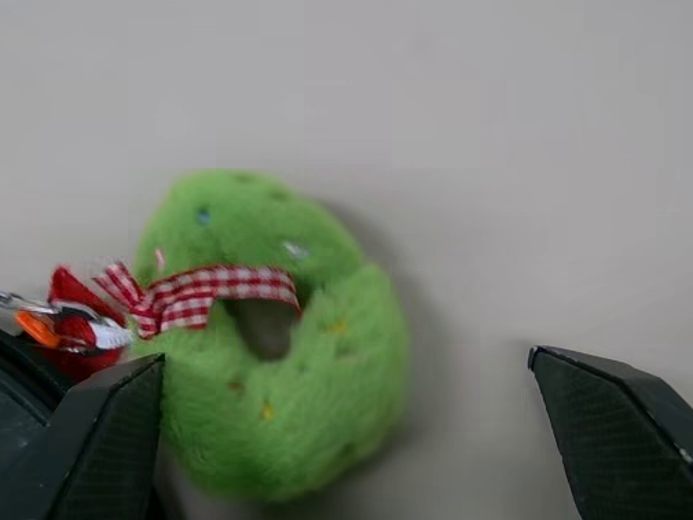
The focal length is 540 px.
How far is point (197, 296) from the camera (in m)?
0.098
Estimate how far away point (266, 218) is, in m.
0.102
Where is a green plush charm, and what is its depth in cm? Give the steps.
Pixel: (281, 398)
Edge pixels: (270, 178), (270, 500)
Size in the image = 500 - 178 = 322 px
Real size ≈ 6.0 cm
Distance from the camera = focal length × real size / size in the image = 540 × 6.0 / 322 = 10.1 cm
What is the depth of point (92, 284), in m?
0.124
